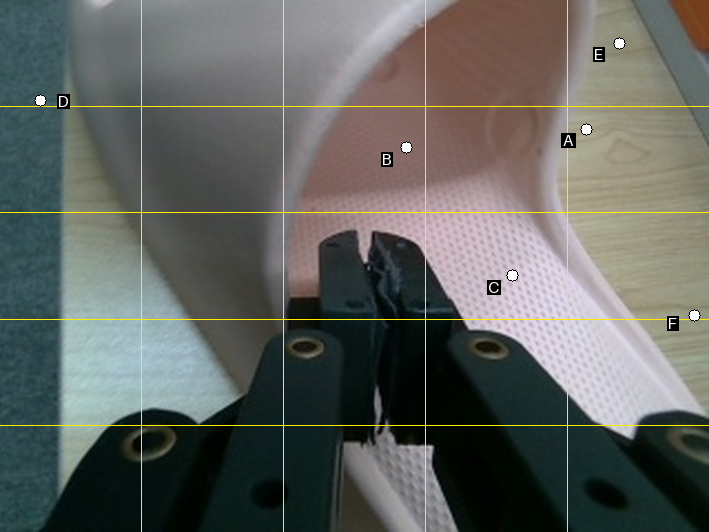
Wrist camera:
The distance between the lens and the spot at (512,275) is 15.8cm.
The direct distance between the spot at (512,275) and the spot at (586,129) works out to 7.9cm.
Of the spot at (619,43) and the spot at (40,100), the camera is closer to the spot at (619,43).
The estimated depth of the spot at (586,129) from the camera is 19.5cm.
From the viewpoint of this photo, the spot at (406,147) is 16.1cm away.
